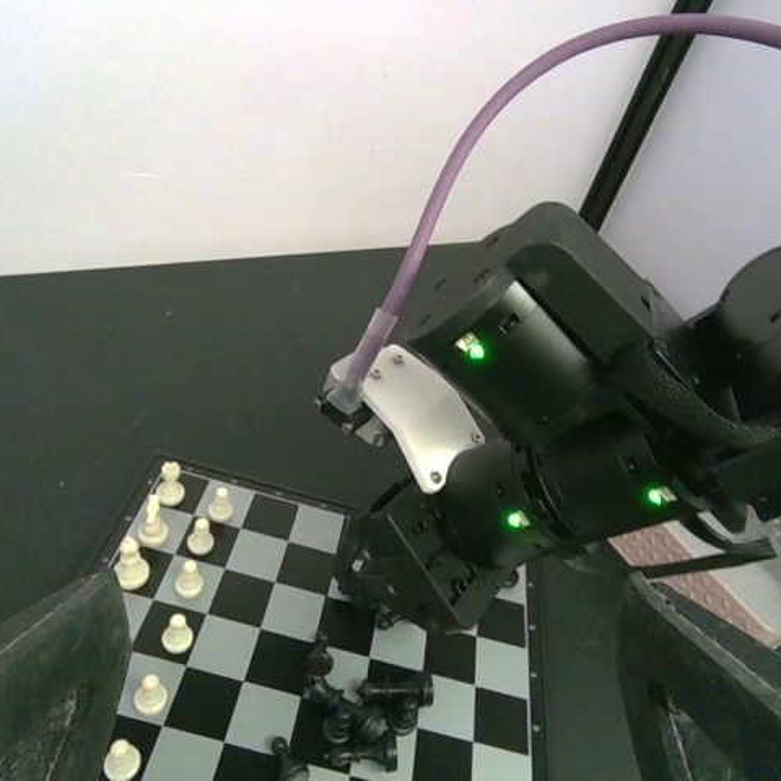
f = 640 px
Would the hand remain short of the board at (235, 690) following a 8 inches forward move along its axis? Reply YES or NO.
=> NO.
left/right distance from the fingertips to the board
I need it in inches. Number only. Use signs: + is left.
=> +2.9
